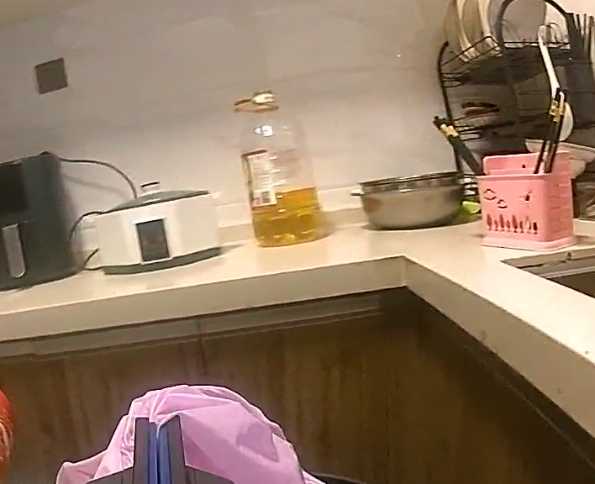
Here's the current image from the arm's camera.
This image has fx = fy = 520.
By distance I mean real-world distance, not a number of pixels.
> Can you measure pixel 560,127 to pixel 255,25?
90 centimeters
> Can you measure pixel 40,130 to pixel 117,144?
23 centimeters
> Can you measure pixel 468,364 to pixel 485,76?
90 centimeters
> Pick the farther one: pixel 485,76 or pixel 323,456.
Pixel 485,76
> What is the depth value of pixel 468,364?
62 centimeters
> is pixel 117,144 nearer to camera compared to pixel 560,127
No
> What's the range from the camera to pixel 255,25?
131 centimeters
